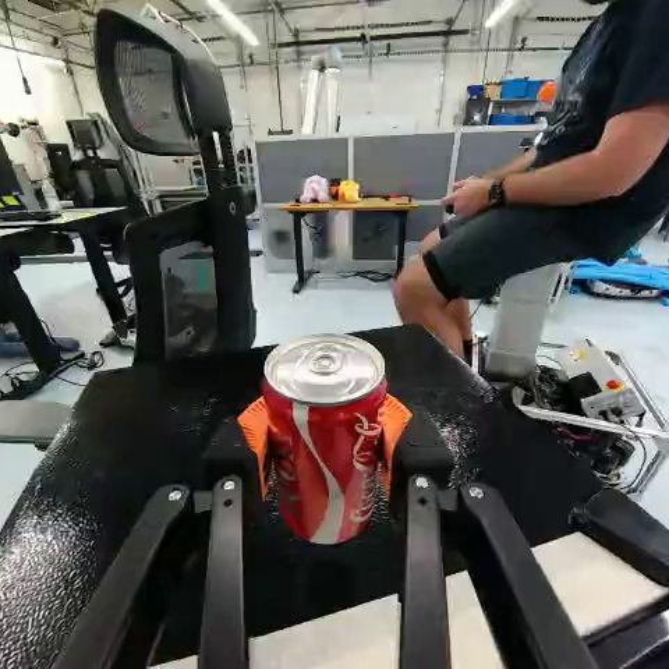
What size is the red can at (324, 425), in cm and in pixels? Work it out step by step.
Actual span ≈ 10.9 cm
Edges: (324, 335), (324, 542)
Span in pixels = 542 - 335 = 207 px
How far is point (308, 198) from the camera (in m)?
2.607
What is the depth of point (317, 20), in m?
5.181
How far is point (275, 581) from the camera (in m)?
0.212
